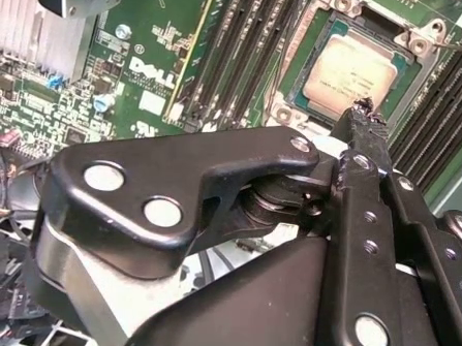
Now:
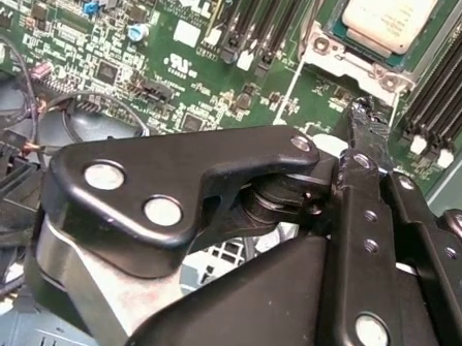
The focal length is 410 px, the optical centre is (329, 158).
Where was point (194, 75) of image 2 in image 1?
hidden
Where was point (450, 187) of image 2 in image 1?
hidden
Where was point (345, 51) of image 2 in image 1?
[308, 120]
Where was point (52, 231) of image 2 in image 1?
on the gripper
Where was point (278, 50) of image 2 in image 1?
[242, 118]
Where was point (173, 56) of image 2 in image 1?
[139, 123]
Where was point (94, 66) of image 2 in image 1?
[62, 132]
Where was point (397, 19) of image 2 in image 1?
[357, 92]
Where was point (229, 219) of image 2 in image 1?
on the gripper
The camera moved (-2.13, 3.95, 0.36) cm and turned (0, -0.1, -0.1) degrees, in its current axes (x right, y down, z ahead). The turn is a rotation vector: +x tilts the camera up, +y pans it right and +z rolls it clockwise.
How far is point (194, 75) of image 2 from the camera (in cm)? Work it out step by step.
Match in image 1: hidden, so can't triangulate
Estimated depth ≈ 24.9 cm
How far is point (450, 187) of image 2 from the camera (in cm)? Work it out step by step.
Match in image 1: hidden, so can't triangulate
Estimated depth ≈ 26.9 cm
